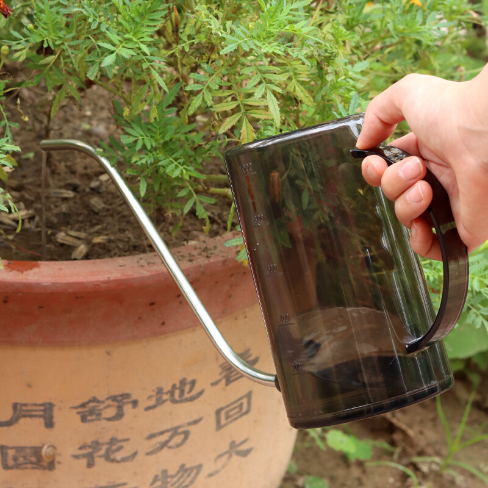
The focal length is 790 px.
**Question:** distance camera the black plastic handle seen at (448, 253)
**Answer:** approx. 45.6 cm

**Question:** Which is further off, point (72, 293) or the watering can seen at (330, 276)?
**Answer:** point (72, 293)

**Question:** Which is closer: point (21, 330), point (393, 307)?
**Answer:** point (393, 307)

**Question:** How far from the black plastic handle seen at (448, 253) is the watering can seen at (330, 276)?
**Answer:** approx. 7.0 cm

